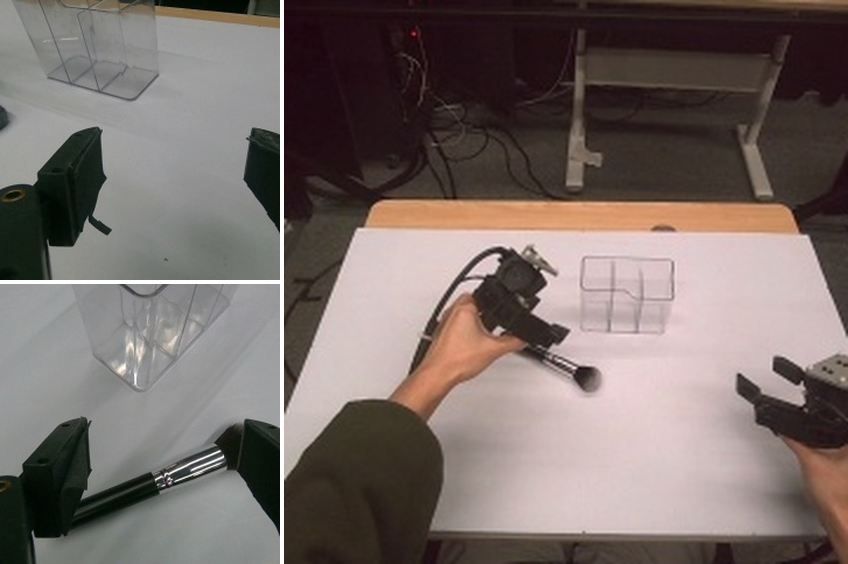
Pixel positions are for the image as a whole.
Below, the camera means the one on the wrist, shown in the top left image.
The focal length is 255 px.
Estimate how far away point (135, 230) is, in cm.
16.4
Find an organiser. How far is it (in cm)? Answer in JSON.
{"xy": [95, 44], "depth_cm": 22.3}
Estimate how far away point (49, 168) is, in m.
0.071
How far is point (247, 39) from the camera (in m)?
0.331
